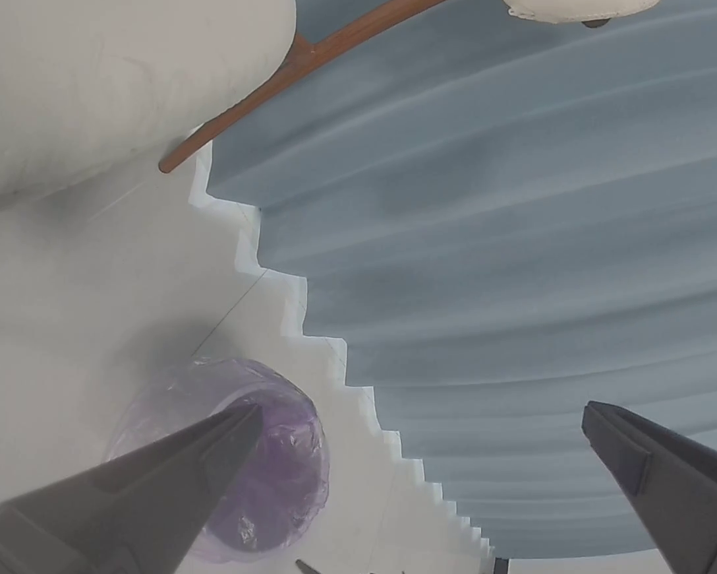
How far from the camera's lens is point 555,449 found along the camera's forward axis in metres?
0.848

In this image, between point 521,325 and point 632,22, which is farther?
point 521,325

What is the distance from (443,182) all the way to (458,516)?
1.555 metres

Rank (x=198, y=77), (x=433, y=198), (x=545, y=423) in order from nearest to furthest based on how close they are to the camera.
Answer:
(x=198, y=77) → (x=433, y=198) → (x=545, y=423)

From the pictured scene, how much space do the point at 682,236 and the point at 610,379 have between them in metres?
0.377

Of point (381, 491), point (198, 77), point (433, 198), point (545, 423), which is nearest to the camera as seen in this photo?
point (198, 77)

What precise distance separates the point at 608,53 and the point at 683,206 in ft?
0.967

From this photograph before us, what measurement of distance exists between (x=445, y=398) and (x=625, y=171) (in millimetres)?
702

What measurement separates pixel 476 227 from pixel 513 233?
0.244 feet

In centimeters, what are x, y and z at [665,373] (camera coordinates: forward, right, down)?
(55.7, 65.9, 21.4)

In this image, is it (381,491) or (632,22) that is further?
(381,491)

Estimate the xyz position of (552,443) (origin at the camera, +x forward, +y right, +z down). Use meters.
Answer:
(0.834, 0.531, 0.462)

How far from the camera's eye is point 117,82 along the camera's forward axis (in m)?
0.130

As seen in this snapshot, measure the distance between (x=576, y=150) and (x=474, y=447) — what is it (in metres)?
0.900

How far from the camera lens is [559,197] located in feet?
1.354

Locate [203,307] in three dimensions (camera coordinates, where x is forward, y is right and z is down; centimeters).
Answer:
(63.6, -29.5, 4.3)

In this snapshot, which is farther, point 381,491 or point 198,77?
point 381,491

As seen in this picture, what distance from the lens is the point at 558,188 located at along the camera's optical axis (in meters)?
0.399

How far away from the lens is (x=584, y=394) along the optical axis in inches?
26.59

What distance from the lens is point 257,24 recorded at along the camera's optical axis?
214 mm

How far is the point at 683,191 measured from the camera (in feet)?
1.137

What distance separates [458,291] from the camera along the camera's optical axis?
23.80 inches

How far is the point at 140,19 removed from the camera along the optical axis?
0.132 metres
